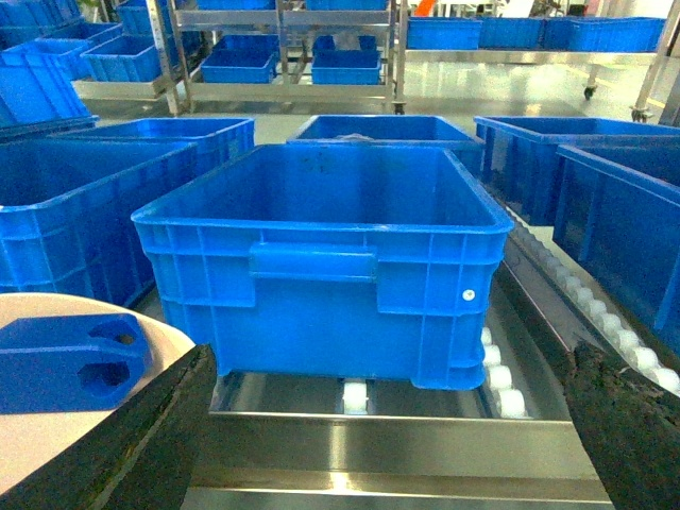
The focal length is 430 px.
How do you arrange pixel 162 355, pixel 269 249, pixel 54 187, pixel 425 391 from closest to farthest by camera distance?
pixel 162 355 < pixel 269 249 < pixel 425 391 < pixel 54 187

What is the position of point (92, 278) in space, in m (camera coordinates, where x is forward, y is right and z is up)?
(0.461, -0.275, -0.015)

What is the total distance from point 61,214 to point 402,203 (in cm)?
50.8

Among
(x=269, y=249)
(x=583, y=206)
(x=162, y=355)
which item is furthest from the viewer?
(x=583, y=206)

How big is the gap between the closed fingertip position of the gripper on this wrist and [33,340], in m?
0.229

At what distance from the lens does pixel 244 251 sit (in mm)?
348

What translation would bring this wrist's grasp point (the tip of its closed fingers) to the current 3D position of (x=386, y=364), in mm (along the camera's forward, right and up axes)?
(290, 28, -69)

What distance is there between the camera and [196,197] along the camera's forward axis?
0.458 metres

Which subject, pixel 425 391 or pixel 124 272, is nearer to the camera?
pixel 425 391

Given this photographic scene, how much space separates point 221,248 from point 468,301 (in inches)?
8.21

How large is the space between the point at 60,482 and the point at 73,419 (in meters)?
0.221

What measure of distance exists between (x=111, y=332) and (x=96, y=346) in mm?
24

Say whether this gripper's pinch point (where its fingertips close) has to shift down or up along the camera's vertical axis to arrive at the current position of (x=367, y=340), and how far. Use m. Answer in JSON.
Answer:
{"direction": "down", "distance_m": 0.045}

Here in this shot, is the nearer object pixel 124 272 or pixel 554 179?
pixel 124 272

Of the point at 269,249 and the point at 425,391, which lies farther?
the point at 425,391

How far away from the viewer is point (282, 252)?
0.332 metres

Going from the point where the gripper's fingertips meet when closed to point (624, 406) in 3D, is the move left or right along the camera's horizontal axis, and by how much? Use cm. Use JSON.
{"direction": "right", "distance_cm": 4.3}

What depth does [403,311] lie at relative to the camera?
35.7cm

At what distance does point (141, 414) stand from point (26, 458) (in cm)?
23.7

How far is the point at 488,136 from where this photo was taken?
102.6cm

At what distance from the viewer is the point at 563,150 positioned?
71.1 cm

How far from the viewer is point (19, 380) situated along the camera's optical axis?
0.235 m

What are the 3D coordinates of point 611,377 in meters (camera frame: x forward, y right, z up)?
(0.086, 0.054, -0.023)

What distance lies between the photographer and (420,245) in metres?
0.334

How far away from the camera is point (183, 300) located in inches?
14.68

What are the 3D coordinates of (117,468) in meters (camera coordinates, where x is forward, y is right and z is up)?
(0.065, -0.035, -0.031)

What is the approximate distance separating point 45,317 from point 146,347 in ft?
0.221
